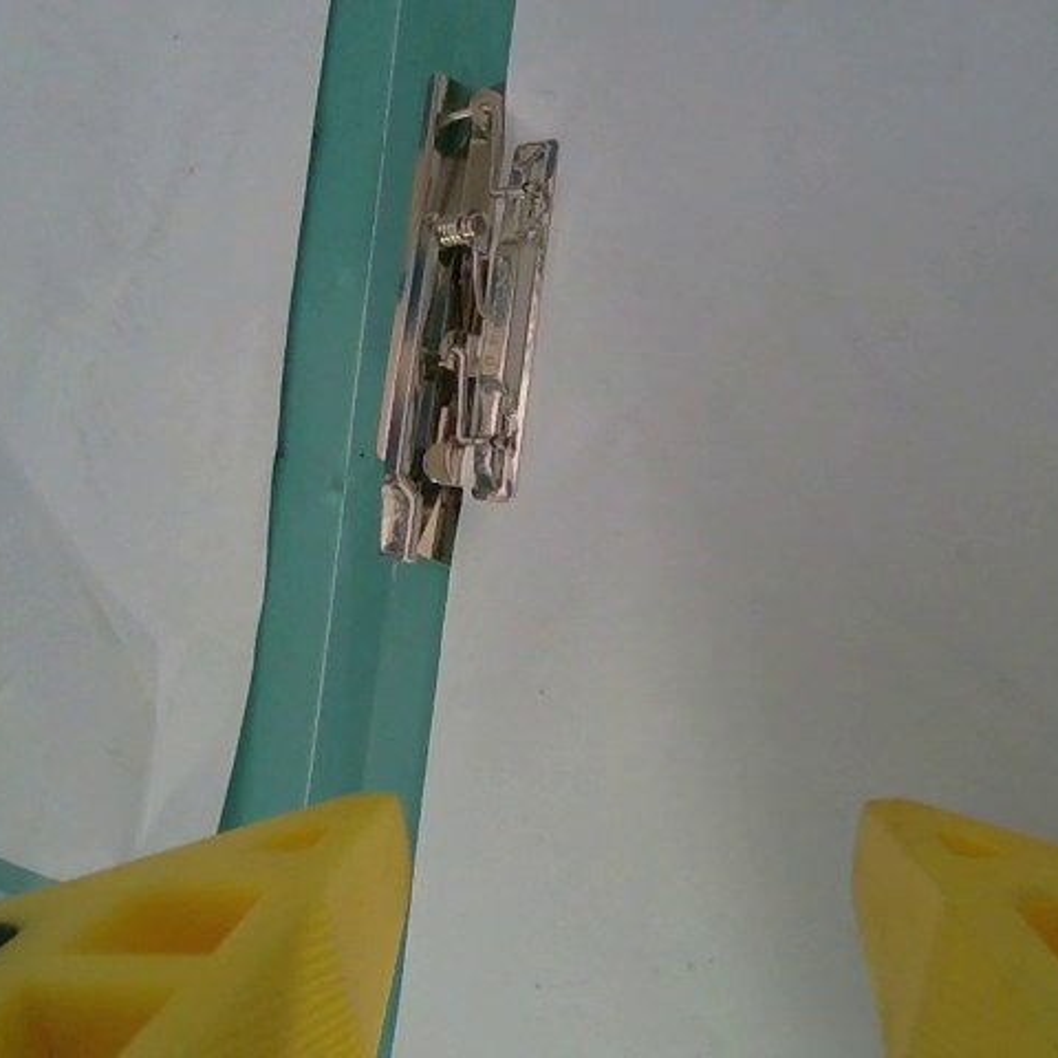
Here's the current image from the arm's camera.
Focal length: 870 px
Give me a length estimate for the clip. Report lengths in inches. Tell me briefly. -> Around 3.8 inches long.
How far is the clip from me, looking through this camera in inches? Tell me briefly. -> Somewhere near 6.9 inches.
